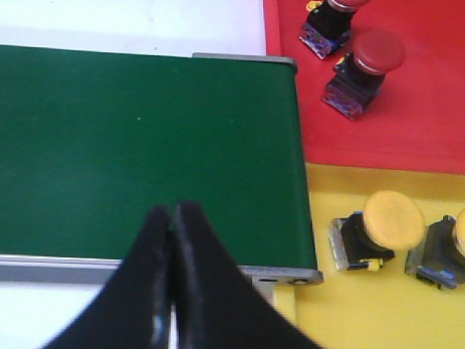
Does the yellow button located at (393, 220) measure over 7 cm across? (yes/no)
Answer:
no
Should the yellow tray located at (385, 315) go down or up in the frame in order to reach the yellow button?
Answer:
up
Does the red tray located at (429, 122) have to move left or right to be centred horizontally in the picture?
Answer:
left
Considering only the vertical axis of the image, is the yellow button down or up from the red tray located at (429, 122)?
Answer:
down
